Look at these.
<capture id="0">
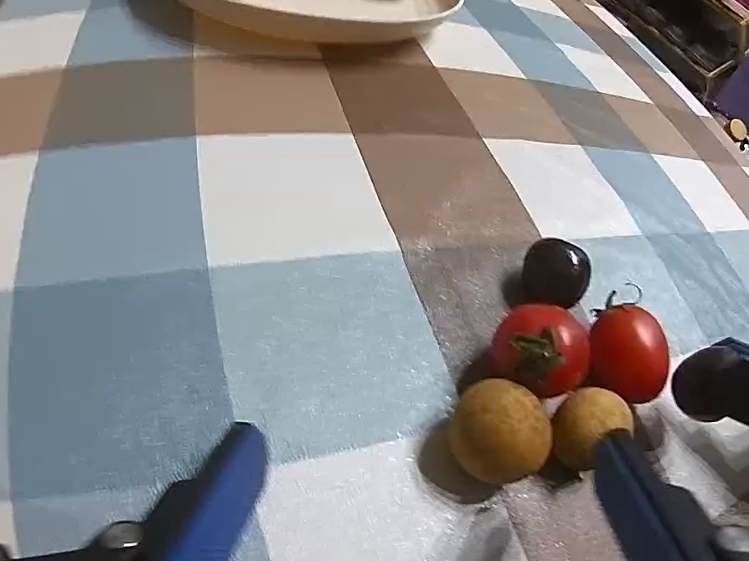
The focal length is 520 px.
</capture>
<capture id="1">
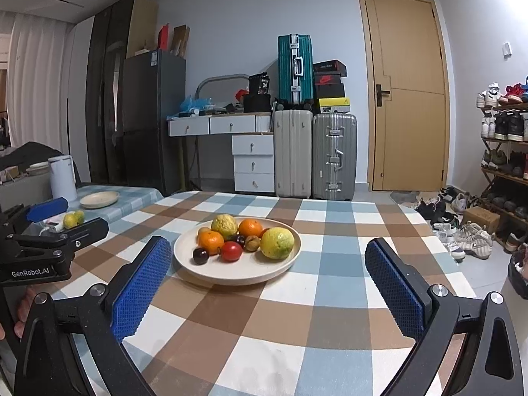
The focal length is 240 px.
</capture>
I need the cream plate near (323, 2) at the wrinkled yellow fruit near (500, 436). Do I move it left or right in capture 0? right
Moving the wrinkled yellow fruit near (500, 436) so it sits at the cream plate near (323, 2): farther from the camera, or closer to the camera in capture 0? farther
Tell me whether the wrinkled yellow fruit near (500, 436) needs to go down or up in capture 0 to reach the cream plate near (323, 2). up
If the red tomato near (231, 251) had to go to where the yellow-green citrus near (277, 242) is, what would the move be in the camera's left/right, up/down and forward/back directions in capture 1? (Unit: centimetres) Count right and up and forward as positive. [+7, +2, +0]
